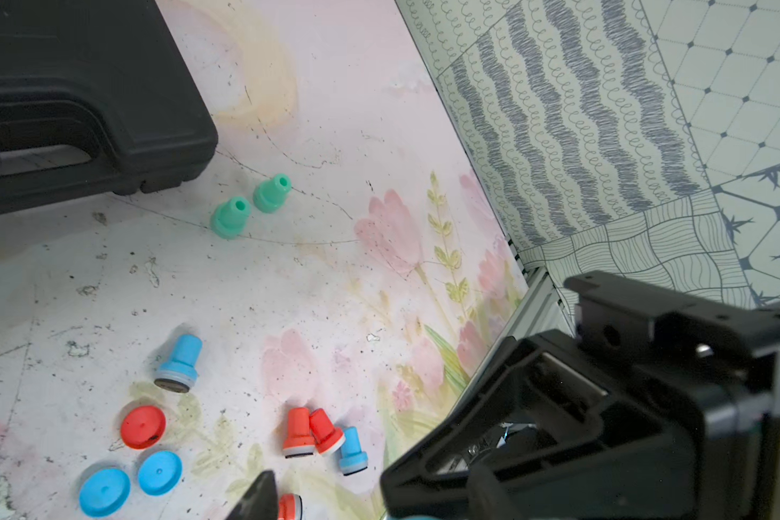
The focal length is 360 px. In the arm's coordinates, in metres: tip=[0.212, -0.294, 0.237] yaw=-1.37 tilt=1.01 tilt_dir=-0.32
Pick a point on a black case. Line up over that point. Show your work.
Black case: pixel (13, 62)
Spot straight below the gripper: (182, 452)
Offset right in the image ≈ -0.131 m
Offset up in the image ≈ 0.189 m
Image right, in the arm's axes = (cos(yaw), sin(yaw)) = (cos(-1.37), sin(-1.37)) = (0.199, -0.980)
Image up, in the arm's axes = (-sin(yaw), cos(yaw)) = (0.980, 0.199)
Move = offset right × image right + offset up × image up = -0.131 × (0.199, -0.980) + 0.189 × (0.980, 0.199) = (0.159, 0.166) m
New position = tip + move = (0.212, -0.294) + (0.159, 0.166) = (0.371, -0.128) m
Length of the move = √(0.159² + 0.166²) = 0.230 m
Already lined up (within 0.02 m)? 0.230 ≥ 0.02, so no
